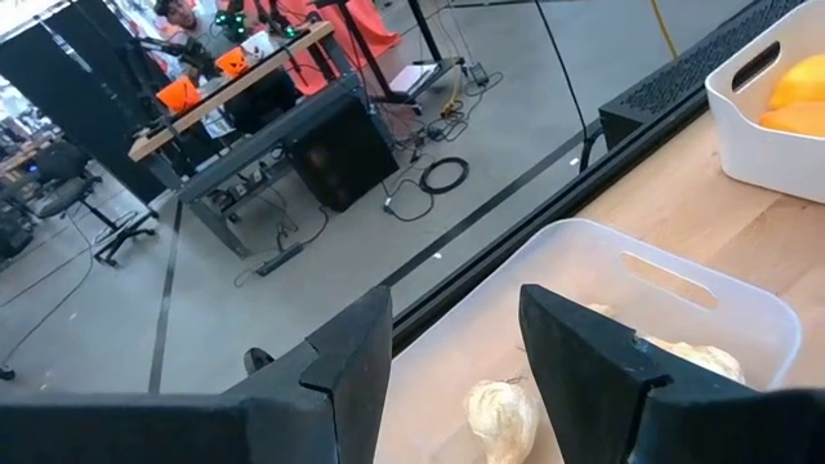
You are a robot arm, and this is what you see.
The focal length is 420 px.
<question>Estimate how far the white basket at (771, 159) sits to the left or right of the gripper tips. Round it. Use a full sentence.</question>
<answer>The arm's lateral step to align the jaws with the white basket at (771, 159) is 0.24 m to the right.</answer>
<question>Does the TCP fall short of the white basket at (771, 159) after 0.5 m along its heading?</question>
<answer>no</answer>
